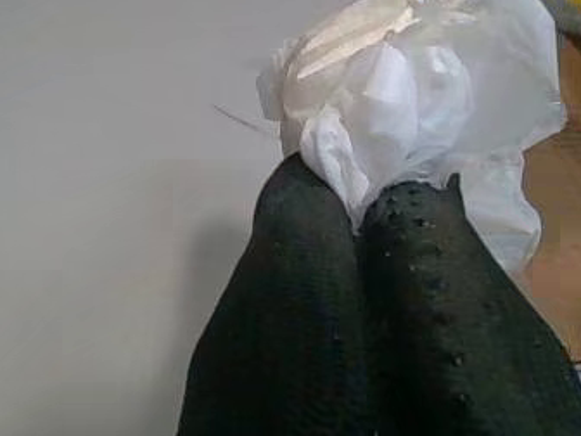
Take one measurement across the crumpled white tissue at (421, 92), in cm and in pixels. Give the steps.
Real size ≈ 4.6 cm
Endpoints: (279, 50), (556, 133)
Size in the image = √((556 − 279)² + (133 − 50)²) = 289 px
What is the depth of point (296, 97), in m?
0.100
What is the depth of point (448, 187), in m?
0.088
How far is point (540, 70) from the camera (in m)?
0.104
